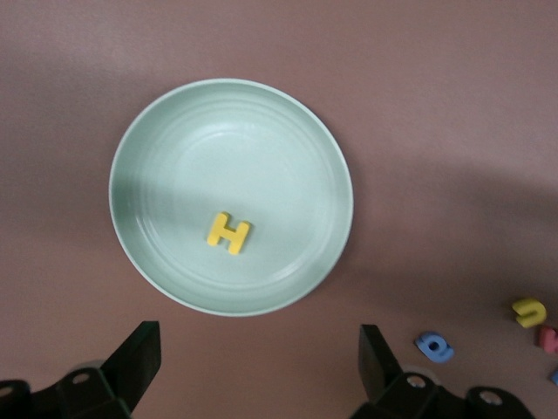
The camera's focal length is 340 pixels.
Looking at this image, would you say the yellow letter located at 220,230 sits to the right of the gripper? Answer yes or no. No.
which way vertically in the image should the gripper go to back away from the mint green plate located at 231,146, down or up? Down.
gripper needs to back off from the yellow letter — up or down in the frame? Down.
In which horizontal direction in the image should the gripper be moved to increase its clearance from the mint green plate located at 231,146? Right.
